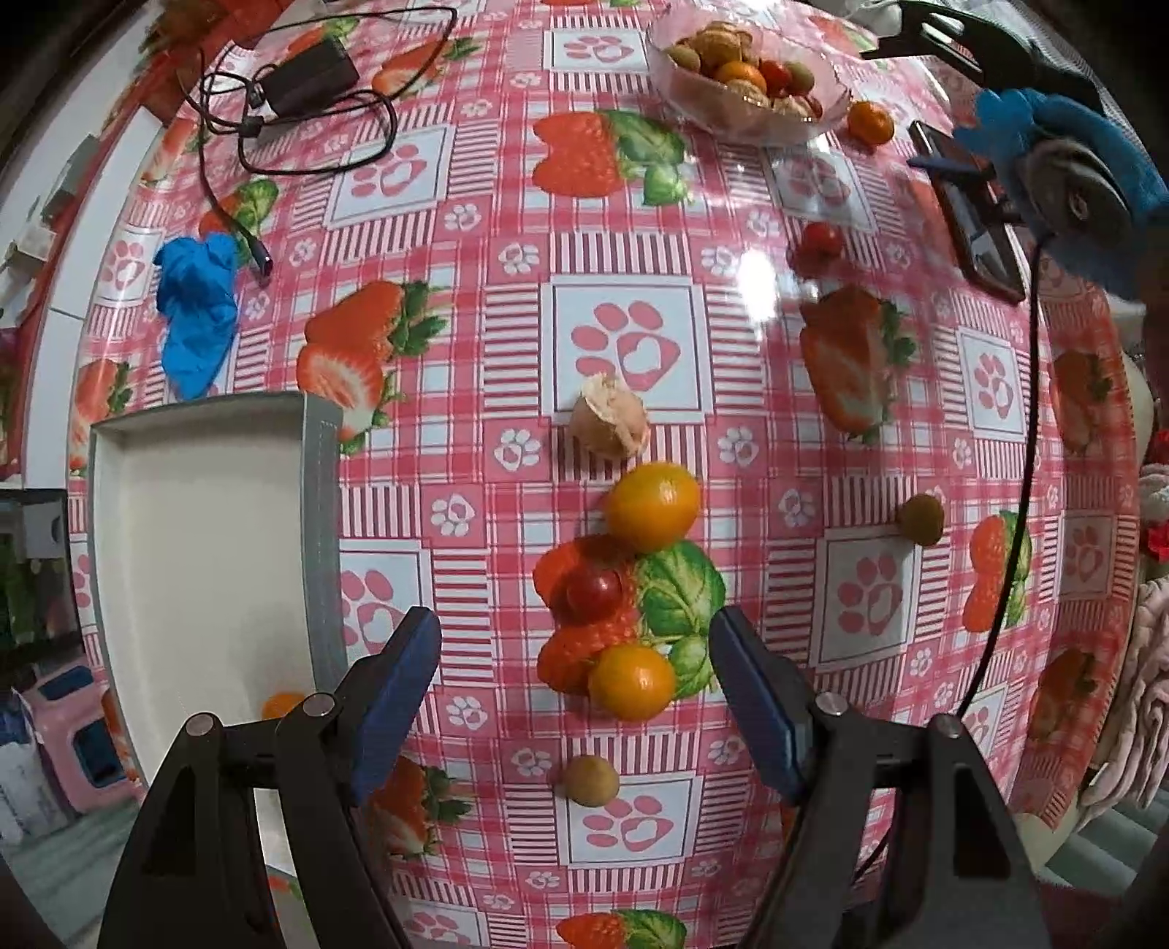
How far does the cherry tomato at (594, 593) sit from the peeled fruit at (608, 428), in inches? 2.5 in
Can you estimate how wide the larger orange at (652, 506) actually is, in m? 0.033 m
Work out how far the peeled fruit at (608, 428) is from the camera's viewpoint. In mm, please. 163 mm
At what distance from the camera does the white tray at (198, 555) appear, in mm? 191 mm
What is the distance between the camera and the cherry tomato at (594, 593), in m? 0.173 m
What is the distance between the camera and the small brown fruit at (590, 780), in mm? 172 mm
